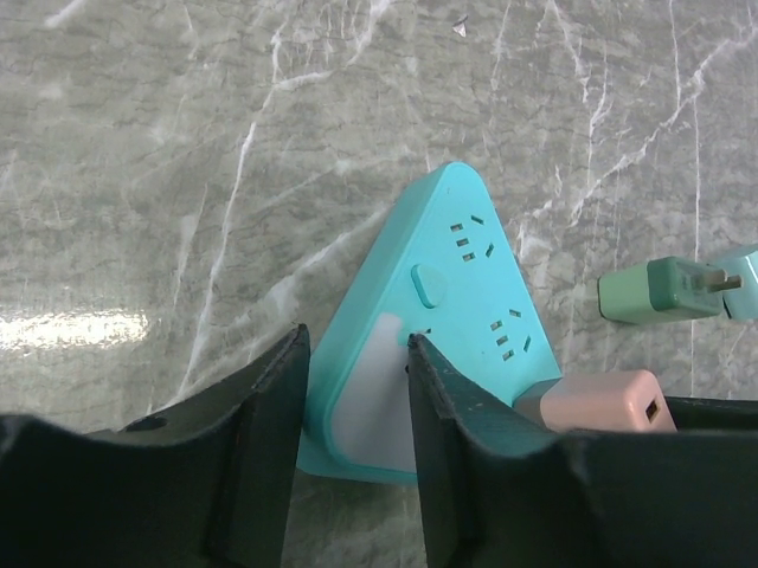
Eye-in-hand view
Hooking the pale green adapter at 657,290 and towing it rightward across the picture would take it which way, toward the centre or away from the centre?
a: away from the centre
b: toward the centre
a
If the two objects switched spots, which would shift left in the camera's view, the pale green adapter at 657,290 or the power strip at 456,284?
a: the pale green adapter
b: the power strip
a
